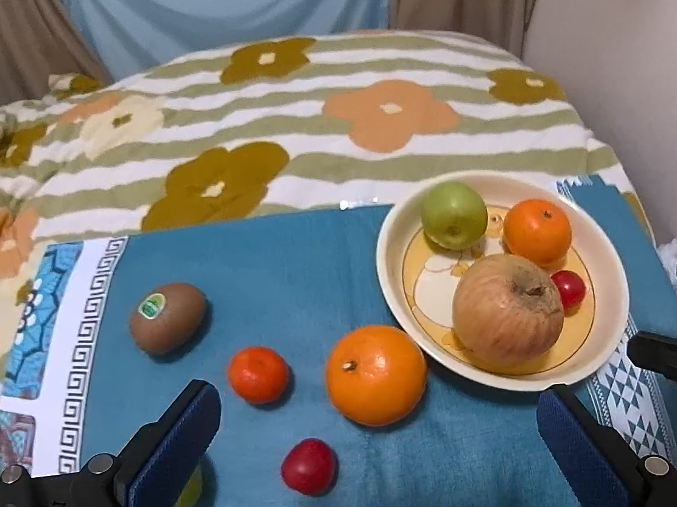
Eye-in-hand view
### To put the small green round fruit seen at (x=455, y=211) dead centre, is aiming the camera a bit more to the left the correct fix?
No

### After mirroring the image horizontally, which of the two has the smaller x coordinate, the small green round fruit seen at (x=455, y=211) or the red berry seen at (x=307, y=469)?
The small green round fruit

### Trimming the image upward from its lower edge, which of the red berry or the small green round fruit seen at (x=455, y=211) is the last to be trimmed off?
The small green round fruit

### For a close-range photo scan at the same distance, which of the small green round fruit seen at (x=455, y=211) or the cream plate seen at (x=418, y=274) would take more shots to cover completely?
The cream plate

